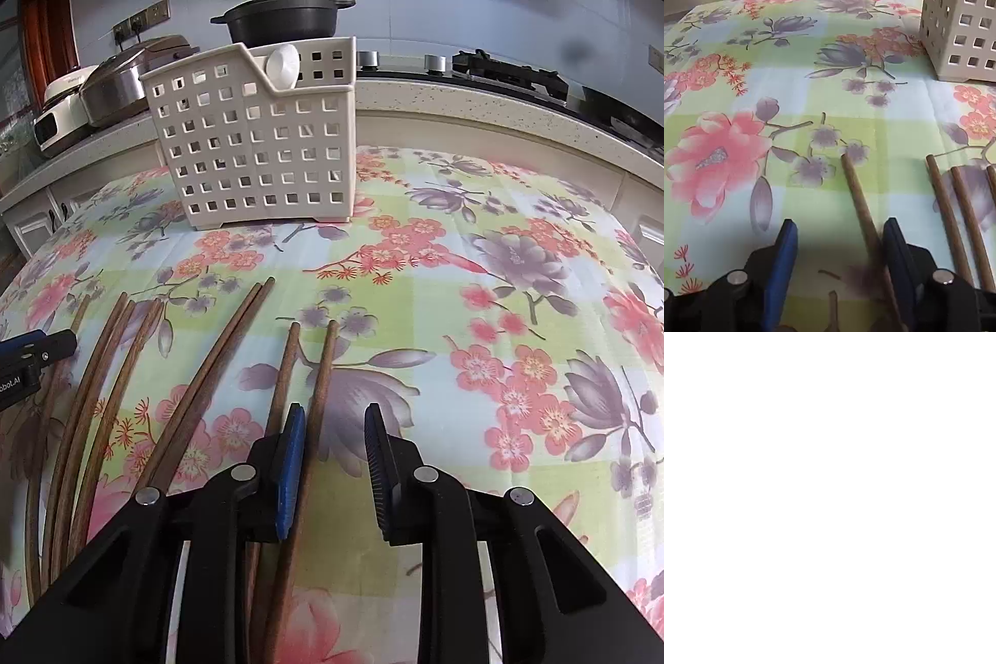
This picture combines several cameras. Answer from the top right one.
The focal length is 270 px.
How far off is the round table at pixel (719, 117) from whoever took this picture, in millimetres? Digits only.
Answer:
184
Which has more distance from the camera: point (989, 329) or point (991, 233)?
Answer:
point (991, 233)
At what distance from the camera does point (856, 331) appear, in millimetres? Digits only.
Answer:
103
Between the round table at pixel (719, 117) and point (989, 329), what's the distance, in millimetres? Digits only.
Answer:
199
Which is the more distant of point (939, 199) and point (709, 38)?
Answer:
point (709, 38)
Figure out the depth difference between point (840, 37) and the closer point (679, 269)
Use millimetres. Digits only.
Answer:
125
